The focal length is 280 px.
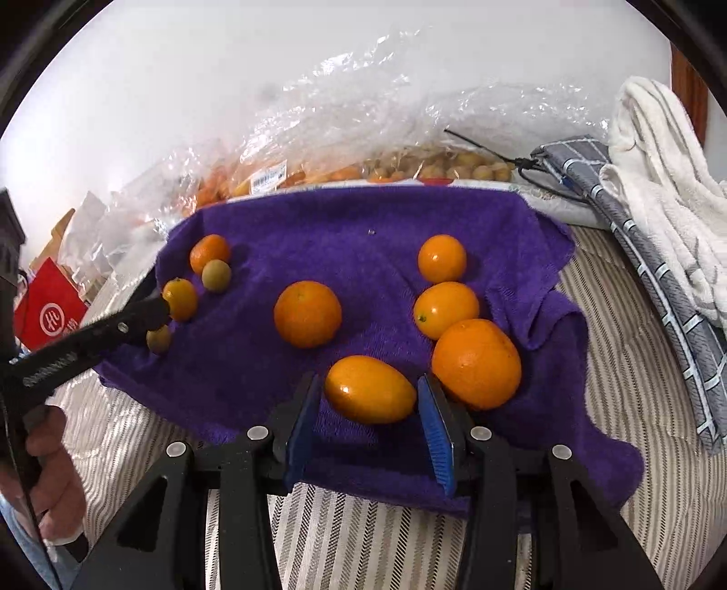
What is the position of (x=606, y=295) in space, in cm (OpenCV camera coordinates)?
(17.8, -1.0, 15.3)

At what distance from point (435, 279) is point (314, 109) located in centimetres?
26.1

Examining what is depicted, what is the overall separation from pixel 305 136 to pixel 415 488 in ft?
1.127

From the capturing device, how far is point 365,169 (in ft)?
0.875

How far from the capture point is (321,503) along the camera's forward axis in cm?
10.9

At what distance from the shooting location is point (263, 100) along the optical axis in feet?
0.929

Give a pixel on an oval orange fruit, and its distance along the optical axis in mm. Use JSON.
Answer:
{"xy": [370, 390], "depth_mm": 113}

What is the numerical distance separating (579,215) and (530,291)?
0.142 meters

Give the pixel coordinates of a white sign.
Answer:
(50, 309)

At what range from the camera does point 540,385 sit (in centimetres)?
10.7

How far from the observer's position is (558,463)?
5.8 cm

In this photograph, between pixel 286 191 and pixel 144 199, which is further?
pixel 144 199

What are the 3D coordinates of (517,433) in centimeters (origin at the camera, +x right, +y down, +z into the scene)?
(6.7, 5.7, 10.4)

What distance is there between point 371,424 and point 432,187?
0.175 metres

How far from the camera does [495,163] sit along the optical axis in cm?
24.8

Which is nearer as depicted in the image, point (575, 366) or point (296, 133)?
point (575, 366)

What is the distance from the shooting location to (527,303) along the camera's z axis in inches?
5.16

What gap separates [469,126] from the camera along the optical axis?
0.215 m

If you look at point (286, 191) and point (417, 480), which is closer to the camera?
point (417, 480)
